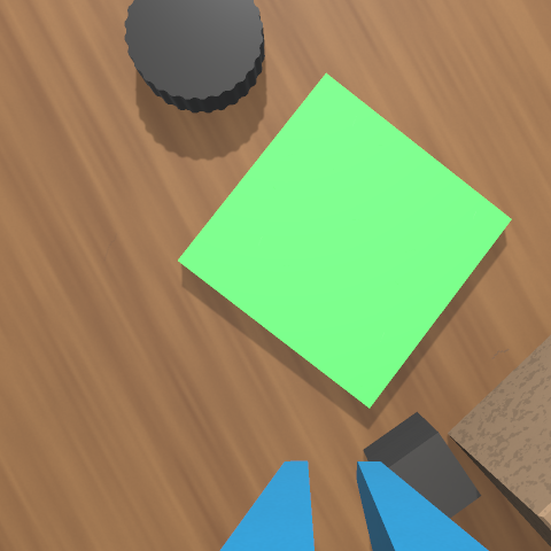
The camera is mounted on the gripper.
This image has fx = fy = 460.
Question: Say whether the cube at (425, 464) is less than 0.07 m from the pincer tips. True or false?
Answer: True.

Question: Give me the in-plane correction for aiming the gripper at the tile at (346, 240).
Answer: Right 0.009 m, up 0.065 m.

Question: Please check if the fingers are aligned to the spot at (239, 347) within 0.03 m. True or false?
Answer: False.

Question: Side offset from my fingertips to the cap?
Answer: Left 0.045 m.

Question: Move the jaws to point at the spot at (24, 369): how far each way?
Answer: Left 0.111 m, up 0.017 m.

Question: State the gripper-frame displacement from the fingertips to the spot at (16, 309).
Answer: Left 0.114 m, up 0.040 m, forward 0.050 m.

